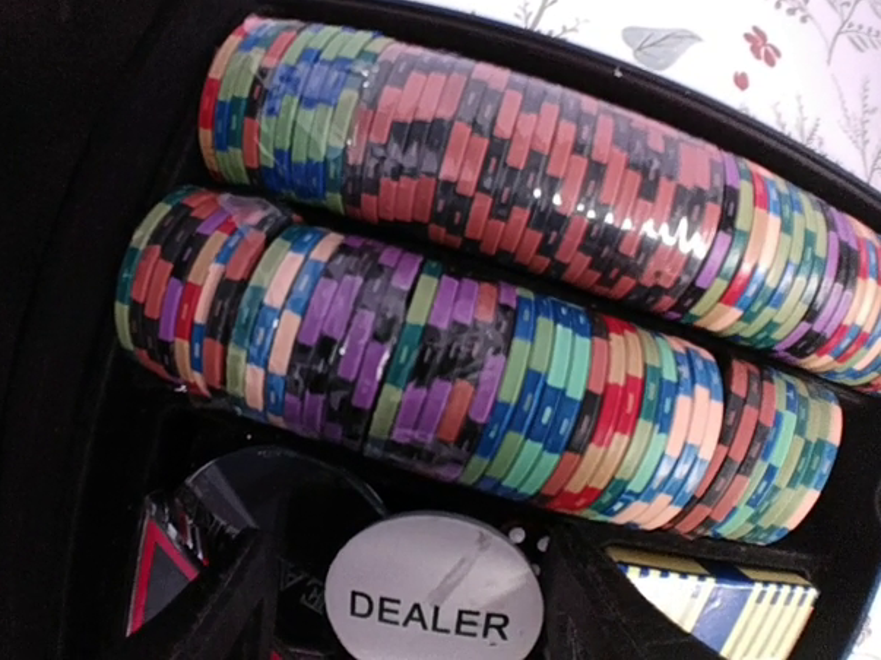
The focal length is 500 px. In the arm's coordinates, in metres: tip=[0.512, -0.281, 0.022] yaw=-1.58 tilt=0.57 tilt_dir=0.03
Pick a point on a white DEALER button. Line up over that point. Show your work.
White DEALER button: pixel (431, 602)
Going straight down, the gripper lands at: (410, 554)
Gap right in the picture ≈ 0.004 m
Gap up in the picture ≈ -0.009 m
Picture right, in the arm's axes = (cos(yaw), sin(yaw)) = (cos(-1.58), sin(-1.58)) = (-0.009, -1.000)
Picture up, in the arm's axes = (-sin(yaw), cos(yaw)) = (1.000, -0.009)
Move = gap right × picture right + gap up × picture up = 0.004 × (-0.009, -1.000) + (-0.009) × (1.000, -0.009) = (-0.009, -0.004) m
New position = tip + move = (0.512, -0.281) + (-0.009, -0.004) = (0.503, -0.285) m
Distance to move = √((-0.009)² + (-0.004)²) = 0.010 m
Lined up to begin with (within 0.02 m)? 0.010 < 0.02, so yes
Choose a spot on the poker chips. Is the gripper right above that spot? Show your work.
Poker chips: pixel (501, 326)
Going straight down, the gripper lands at: (410, 554)
Gap right in the picture ≈ 0.015 m
Gap up in the picture ≈ 0.046 m
Picture right, in the arm's axes = (cos(yaw), sin(yaw)) = (cos(-1.58), sin(-1.58)) = (-0.009, -1.000)
Picture up, in the arm's axes = (-sin(yaw), cos(yaw)) = (1.000, -0.009)
Move = gap right × picture right + gap up × picture up = 0.015 × (-0.009, -1.000) + 0.046 × (1.000, -0.009) = (0.046, -0.015) m
New position = tip + move = (0.512, -0.281) + (0.046, -0.015) = (0.558, -0.296) m
Distance to move = √(0.046² + (-0.015)²) = 0.048 m
Lined up (within 0.02 m)? 0.048 ≥ 0.02, so no
